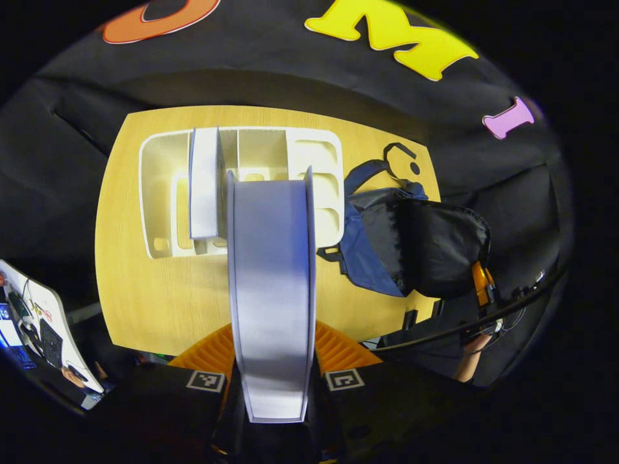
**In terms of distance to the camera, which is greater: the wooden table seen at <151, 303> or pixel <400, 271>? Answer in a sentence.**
Pixel <400, 271> is deeper.

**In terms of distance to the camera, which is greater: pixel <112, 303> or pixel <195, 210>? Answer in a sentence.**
Pixel <112, 303> is deeper.

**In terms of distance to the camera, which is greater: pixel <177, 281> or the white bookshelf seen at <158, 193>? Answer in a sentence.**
Pixel <177, 281> is deeper.

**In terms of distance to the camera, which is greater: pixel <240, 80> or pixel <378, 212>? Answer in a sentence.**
Pixel <378, 212> is deeper.

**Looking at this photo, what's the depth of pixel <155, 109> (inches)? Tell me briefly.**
13.4 inches, roughly.

